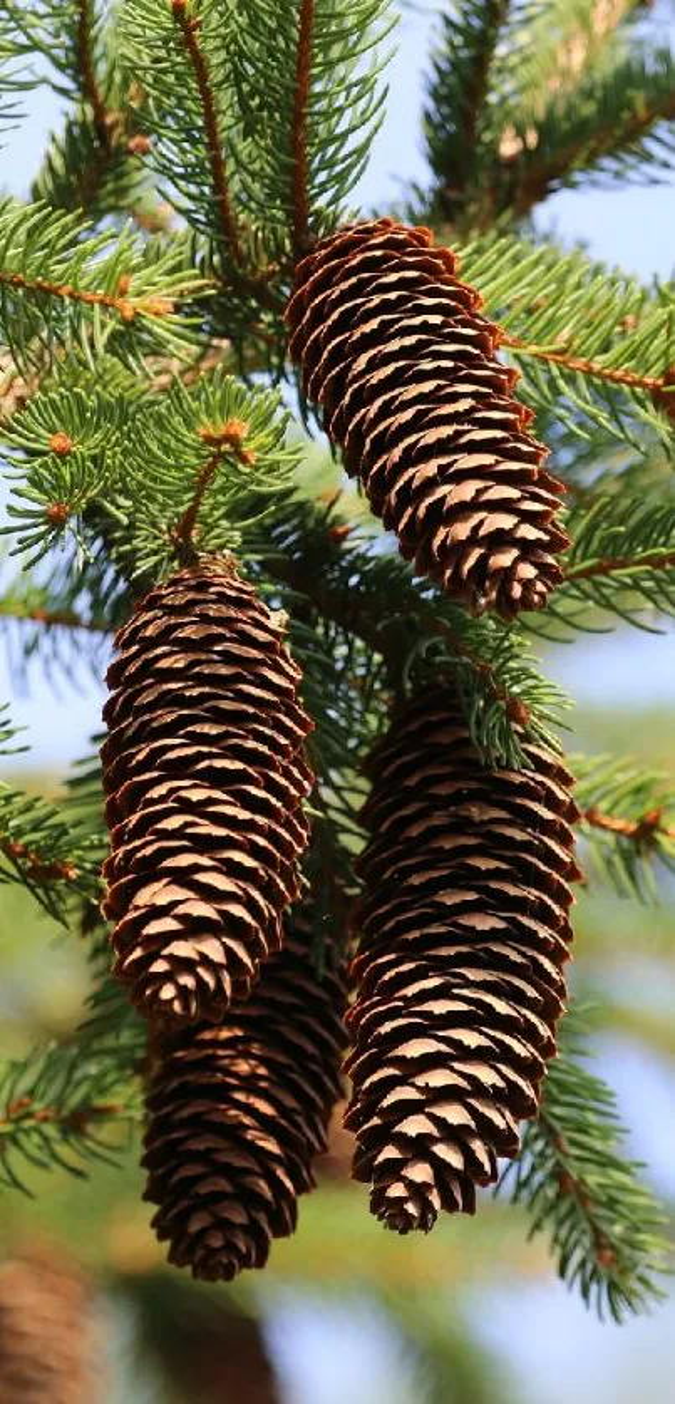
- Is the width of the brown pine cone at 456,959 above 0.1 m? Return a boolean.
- False
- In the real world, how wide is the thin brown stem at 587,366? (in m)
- Roughly 0.003 m
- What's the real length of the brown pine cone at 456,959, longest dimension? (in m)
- Roughly 0.115 m
